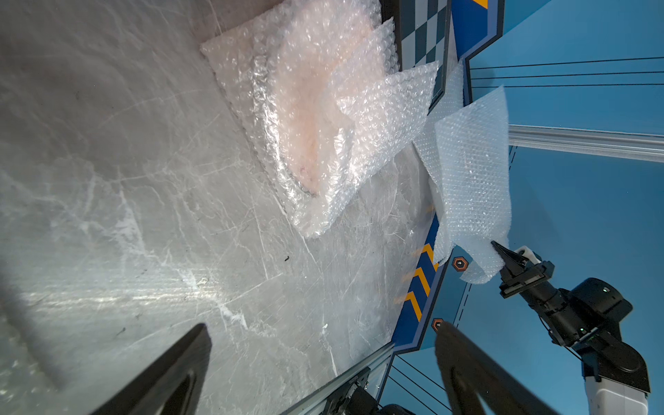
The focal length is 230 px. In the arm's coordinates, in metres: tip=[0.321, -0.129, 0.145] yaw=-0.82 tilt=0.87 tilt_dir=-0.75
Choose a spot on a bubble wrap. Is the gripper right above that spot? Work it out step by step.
Bubble wrap: at (319, 153)
Going straight down, the gripper lands at: (191, 229)
Offset right in the picture ≈ 0.077 m
Offset up in the picture ≈ 0.047 m
Picture right, in the arm's axes = (cos(yaw), sin(yaw)) = (cos(-0.82), sin(-0.82)) = (0.682, -0.731)
Picture up, in the arm's axes = (-sin(yaw), cos(yaw)) = (0.731, 0.682)
Move = offset right * picture right + offset up * picture up = 0.077 * (0.682, -0.731) + 0.047 * (0.731, 0.682) = (0.087, -0.024) m
New position = tip + move = (0.321, -0.129) + (0.087, -0.024) = (0.408, -0.153) m
Distance to move = sqrt(0.087^2 + (-0.024)^2) = 0.090 m
Lined up (within 0.02 m)? 0.090 >= 0.02, so no
